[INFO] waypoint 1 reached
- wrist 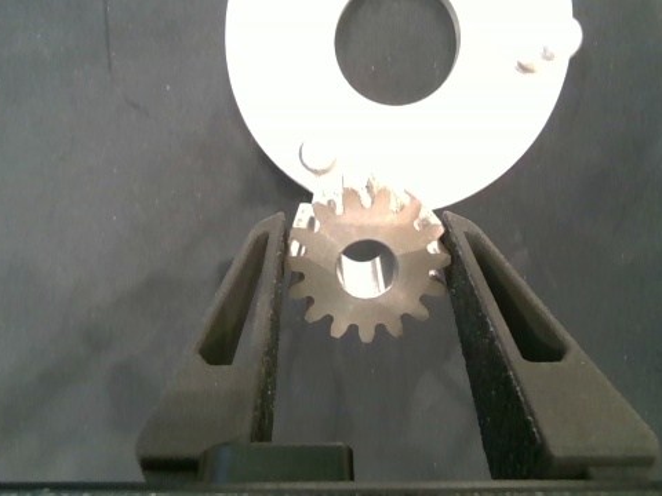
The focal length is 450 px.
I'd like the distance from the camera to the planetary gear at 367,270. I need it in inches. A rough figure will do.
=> 5 inches
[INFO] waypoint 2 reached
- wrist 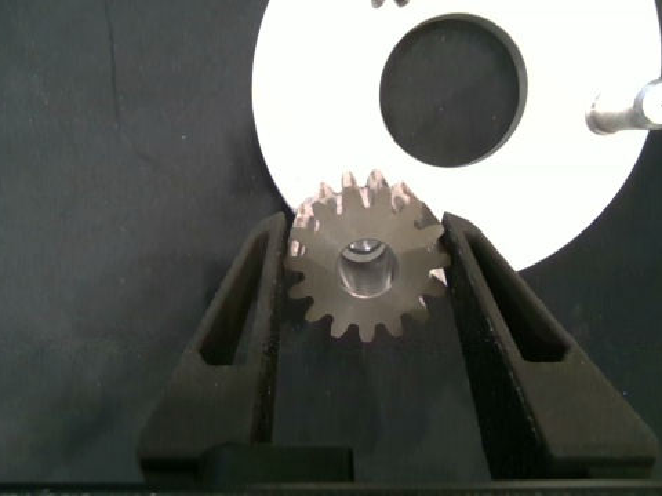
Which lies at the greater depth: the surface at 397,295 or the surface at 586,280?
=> The surface at 586,280
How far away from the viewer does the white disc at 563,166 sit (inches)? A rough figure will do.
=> 6 inches
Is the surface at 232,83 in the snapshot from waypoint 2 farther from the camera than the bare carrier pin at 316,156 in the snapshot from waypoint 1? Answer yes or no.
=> No
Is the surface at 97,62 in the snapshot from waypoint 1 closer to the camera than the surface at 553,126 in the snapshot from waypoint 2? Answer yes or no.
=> No
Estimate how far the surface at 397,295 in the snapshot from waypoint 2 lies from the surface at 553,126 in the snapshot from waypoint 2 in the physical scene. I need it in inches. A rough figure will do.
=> 4 inches
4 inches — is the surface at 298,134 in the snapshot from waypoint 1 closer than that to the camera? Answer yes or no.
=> No
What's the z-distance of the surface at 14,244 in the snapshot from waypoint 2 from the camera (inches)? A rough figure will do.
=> 7 inches
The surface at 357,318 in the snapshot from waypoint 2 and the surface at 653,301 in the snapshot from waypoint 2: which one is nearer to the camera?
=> The surface at 357,318 in the snapshot from waypoint 2
